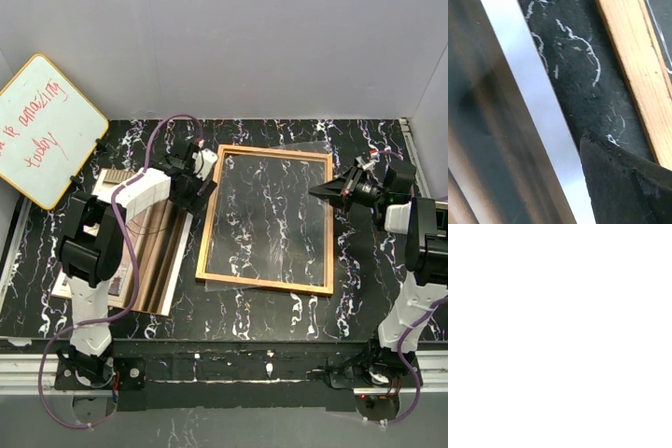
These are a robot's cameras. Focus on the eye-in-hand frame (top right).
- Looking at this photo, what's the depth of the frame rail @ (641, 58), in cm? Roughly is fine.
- 13 centimeters.
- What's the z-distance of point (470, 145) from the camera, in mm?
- 171 millimeters.
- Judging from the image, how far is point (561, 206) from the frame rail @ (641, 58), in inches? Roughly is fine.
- 4 inches.
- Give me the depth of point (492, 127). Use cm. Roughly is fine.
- 17 centimeters.
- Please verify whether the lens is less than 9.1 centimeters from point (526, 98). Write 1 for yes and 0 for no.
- 0
